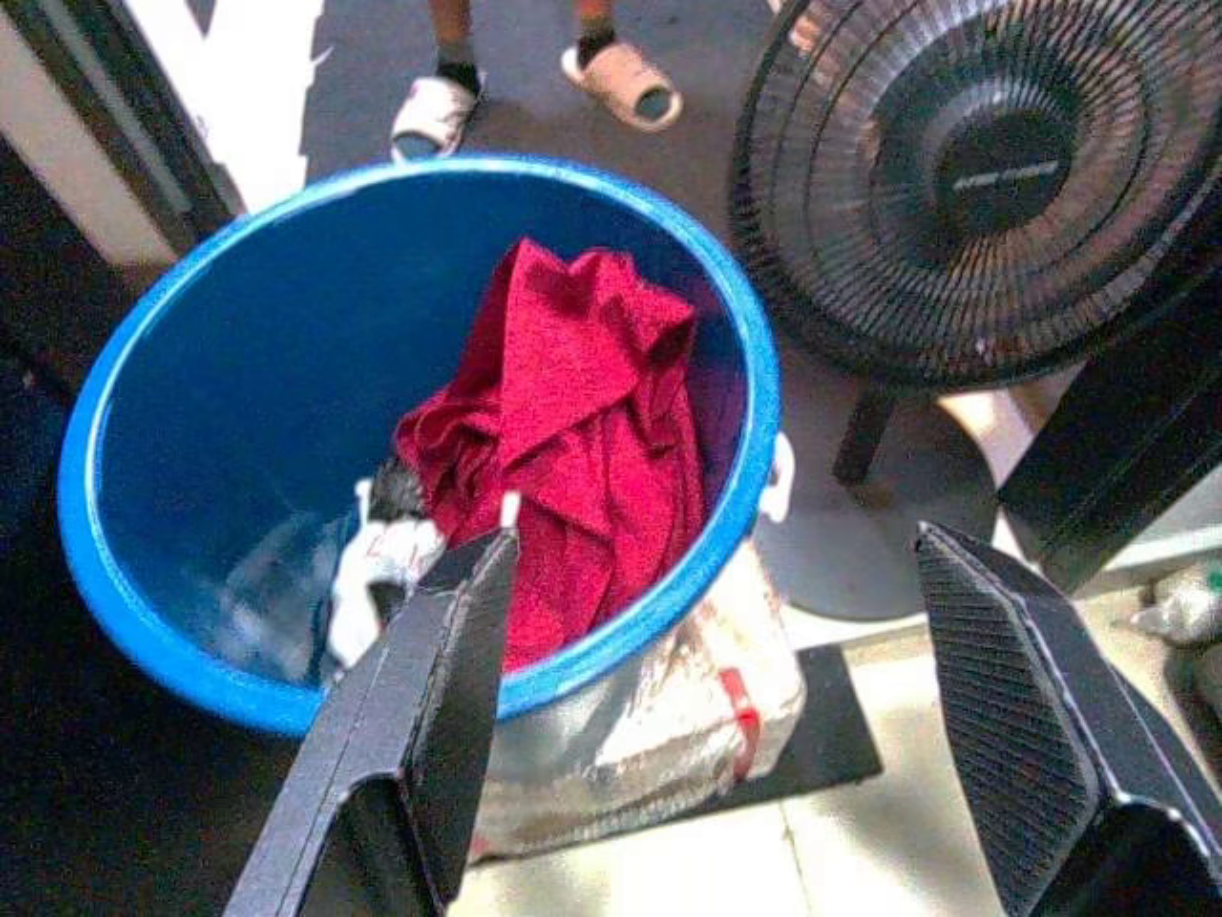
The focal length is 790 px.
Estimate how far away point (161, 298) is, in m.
0.381
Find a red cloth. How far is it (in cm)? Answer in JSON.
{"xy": [566, 409], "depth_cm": 40.1}
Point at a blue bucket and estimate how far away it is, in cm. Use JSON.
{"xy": [231, 381], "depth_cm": 43.2}
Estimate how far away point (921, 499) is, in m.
0.897
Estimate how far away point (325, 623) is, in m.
0.534
